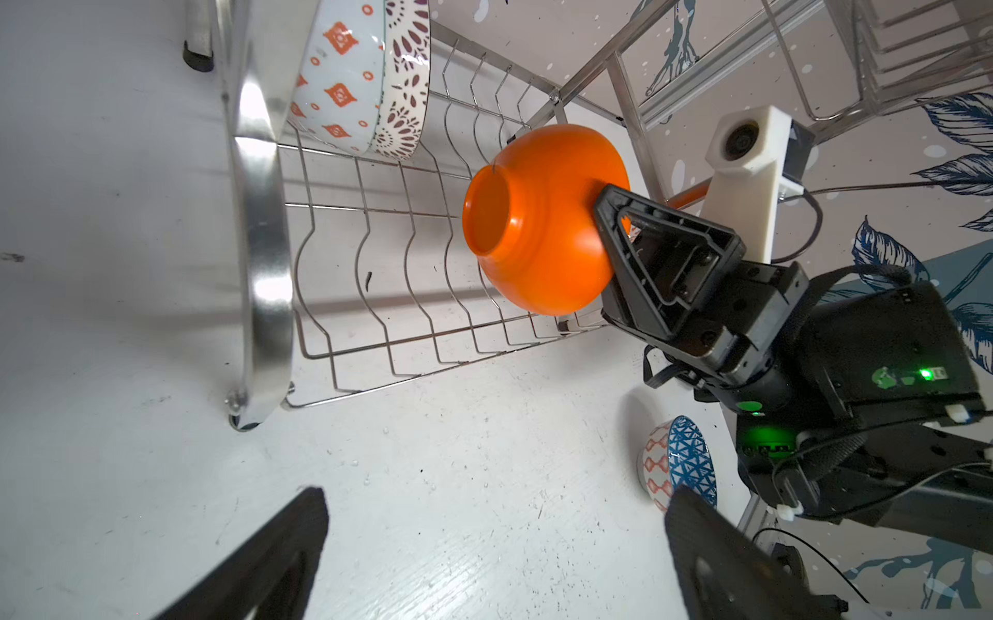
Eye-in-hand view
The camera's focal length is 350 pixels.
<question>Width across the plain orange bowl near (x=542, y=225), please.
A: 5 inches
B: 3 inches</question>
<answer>B</answer>
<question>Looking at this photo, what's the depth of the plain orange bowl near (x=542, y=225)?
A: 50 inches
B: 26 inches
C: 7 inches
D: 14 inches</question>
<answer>C</answer>
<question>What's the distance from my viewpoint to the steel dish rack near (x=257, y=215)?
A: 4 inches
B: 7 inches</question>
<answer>A</answer>
